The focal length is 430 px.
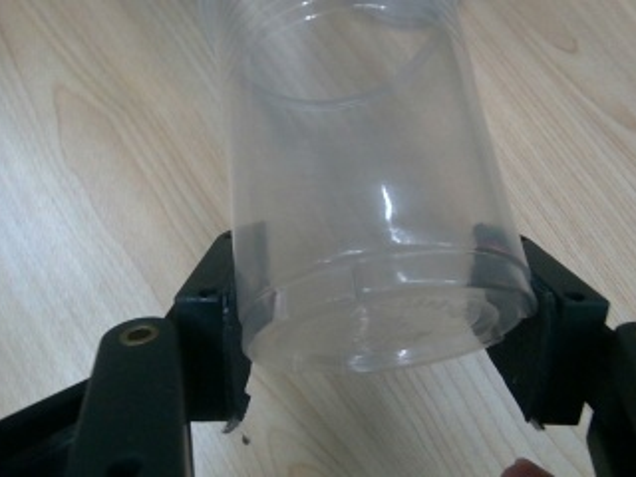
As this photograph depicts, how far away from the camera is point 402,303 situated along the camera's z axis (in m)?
0.070

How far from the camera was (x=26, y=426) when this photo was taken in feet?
0.208

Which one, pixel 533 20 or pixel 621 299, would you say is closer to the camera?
pixel 621 299

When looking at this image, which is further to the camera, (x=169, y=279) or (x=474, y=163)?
(x=169, y=279)

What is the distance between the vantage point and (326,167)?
7.3 centimetres

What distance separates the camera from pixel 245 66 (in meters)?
0.085

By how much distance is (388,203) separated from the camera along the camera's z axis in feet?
0.232

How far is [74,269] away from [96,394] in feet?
0.404

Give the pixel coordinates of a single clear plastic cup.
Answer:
(366, 189)

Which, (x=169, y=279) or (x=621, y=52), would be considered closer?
(x=169, y=279)

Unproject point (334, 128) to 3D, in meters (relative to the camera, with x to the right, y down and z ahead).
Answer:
(0.003, -0.019, 0.075)

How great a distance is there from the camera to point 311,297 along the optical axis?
0.068 metres

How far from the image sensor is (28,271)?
0.159 m

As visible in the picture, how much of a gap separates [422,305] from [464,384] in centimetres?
12.0

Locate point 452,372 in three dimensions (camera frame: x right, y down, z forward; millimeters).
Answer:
(55, 54, 174)

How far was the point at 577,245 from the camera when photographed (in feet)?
0.638

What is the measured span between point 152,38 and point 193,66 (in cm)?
2.1

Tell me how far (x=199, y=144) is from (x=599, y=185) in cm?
18.5
